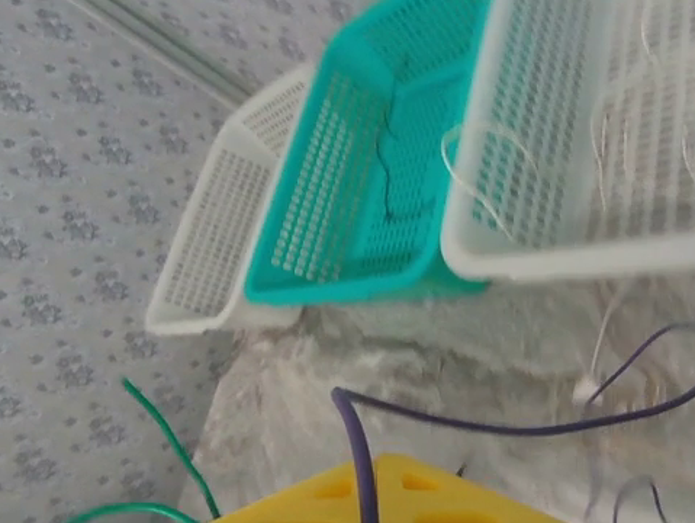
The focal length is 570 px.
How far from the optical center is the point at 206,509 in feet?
2.160

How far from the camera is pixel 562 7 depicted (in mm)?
469

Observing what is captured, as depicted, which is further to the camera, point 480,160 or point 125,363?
point 125,363

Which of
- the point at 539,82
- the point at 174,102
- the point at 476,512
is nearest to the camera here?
the point at 476,512

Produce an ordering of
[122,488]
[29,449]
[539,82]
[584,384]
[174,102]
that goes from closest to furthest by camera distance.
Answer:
[584,384] < [539,82] < [29,449] < [122,488] < [174,102]

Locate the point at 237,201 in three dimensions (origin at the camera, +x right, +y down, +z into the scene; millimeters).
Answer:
(-166, -91, 865)

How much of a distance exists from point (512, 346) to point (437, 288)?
0.073 meters

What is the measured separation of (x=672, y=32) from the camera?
42.8cm

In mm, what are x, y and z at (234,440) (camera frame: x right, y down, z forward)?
(-134, 213, 673)

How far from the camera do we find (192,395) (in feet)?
2.652

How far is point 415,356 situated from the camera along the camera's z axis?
504 millimetres

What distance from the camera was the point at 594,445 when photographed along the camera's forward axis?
350mm

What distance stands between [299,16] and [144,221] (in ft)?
1.140

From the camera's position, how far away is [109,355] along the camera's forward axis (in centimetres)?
74.6

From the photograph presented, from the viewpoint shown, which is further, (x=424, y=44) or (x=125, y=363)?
(x=125, y=363)

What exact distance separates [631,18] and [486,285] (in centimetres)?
25.5

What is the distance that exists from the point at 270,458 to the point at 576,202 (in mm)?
404

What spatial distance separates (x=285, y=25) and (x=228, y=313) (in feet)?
1.342

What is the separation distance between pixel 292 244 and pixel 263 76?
386mm

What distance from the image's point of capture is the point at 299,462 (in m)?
0.564

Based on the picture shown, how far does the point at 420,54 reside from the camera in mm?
647

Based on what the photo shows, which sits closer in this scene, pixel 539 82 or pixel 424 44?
pixel 539 82

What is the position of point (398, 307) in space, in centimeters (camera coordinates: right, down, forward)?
(5.0, 4.4, 54.9)
